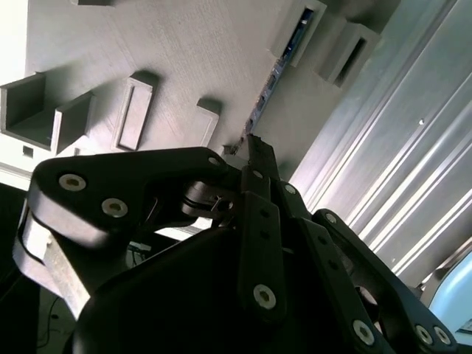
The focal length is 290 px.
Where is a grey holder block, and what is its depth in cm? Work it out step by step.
Location: (141, 84)
Edges: (121, 108), (147, 115)
Apparent size = sqrt((147 - 121)^2 + (115 - 108)^2) = 27 px
Physical size ≈ 1.8 cm
Distance = focal length * physical size / apparent size = 290 * 1.8 / 27 = 19.3 cm
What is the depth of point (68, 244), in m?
0.07
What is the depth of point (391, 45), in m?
0.19
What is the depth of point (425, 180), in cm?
24.0
